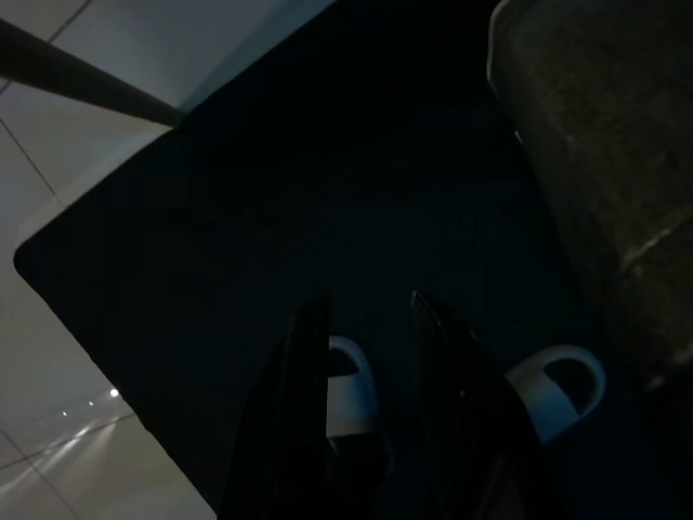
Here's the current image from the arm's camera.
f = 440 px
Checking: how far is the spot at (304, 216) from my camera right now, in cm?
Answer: The depth is 49.7 cm.
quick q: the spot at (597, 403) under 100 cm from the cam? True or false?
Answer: true
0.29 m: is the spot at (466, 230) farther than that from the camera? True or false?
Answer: true
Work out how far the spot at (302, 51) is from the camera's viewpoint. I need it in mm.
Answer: The spot at (302, 51) sits about 450 mm away.
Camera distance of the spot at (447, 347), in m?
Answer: Somewhere near 0.082 m.
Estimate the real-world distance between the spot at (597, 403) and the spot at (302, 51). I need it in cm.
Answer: Just about 48.0 cm.
